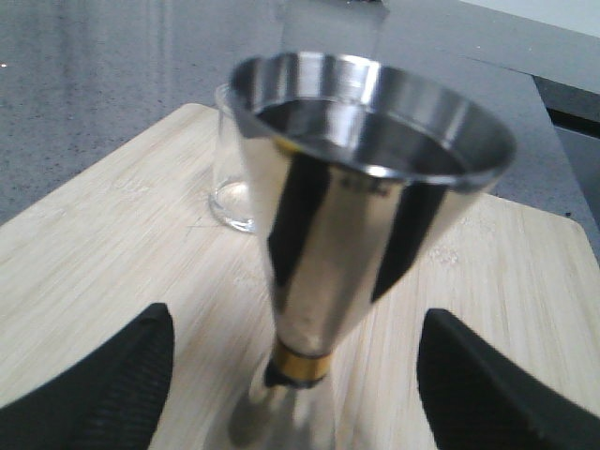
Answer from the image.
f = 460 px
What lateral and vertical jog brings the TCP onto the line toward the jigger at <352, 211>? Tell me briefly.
0.3in right and 1.8in up, roughly.
